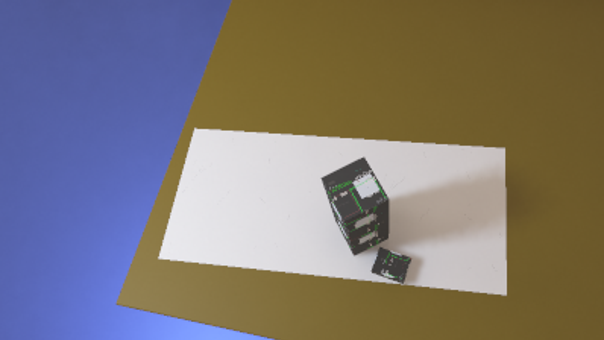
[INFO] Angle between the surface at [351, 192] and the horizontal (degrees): 0°
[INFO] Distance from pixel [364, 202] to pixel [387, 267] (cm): 18.6cm
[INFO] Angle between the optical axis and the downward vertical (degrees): 27°
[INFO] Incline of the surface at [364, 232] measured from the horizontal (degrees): 90°
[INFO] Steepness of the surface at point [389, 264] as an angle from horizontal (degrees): 0°
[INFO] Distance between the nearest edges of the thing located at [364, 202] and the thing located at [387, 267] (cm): 1.1cm
